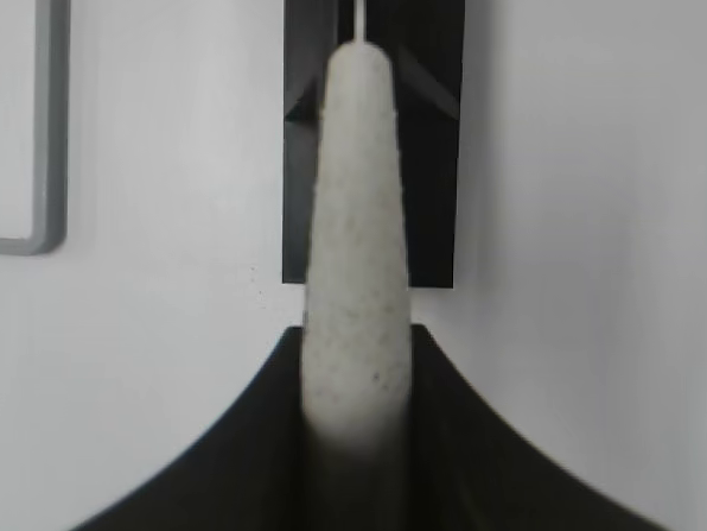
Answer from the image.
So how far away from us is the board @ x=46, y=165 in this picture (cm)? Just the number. 26.7
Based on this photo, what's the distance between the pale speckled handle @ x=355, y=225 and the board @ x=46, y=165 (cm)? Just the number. 22.3
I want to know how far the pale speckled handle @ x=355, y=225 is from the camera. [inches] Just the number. 3.8
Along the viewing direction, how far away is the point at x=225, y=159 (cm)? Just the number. 26.9
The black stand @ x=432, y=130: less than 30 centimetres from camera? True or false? true
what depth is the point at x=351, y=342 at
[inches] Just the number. 3.5
